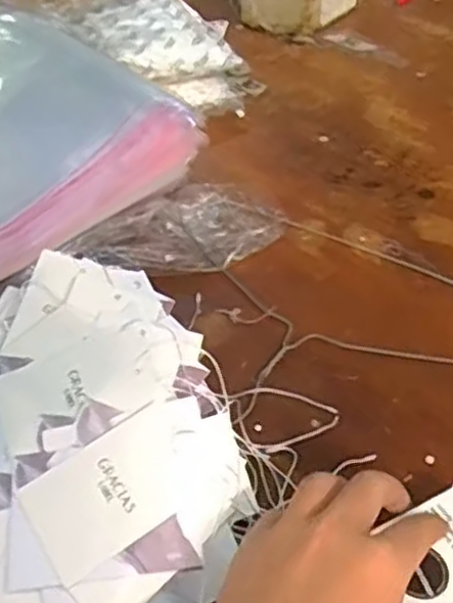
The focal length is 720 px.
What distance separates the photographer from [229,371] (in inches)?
19.82

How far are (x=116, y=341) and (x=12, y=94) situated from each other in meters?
0.343

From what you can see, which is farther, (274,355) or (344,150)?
(344,150)

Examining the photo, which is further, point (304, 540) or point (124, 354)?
point (124, 354)

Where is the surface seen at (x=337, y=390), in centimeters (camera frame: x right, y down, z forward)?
(7.6, 6.0, 49.3)

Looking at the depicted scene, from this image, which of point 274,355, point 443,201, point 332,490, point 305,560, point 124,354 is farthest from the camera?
point 443,201

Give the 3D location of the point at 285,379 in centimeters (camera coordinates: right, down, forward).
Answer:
(4.1, 5.3, 49.5)

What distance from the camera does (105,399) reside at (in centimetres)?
43.2

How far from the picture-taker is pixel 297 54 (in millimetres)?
853

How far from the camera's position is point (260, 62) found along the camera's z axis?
840 mm

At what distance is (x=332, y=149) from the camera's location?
71.6cm

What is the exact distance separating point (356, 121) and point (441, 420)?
1.283 feet

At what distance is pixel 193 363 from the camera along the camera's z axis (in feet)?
1.582

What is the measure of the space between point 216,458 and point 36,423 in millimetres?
107

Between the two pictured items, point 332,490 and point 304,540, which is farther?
point 332,490

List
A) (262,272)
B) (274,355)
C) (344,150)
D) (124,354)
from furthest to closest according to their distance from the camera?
(344,150)
(262,272)
(274,355)
(124,354)

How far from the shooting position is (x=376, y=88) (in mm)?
806

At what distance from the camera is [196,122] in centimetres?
60.7

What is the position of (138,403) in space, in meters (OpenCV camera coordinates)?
(-0.051, 0.059, 0.428)

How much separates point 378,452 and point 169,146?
0.298m

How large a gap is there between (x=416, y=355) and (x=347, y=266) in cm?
10.4

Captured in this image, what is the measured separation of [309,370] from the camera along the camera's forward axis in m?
0.504

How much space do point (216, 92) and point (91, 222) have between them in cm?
29.0
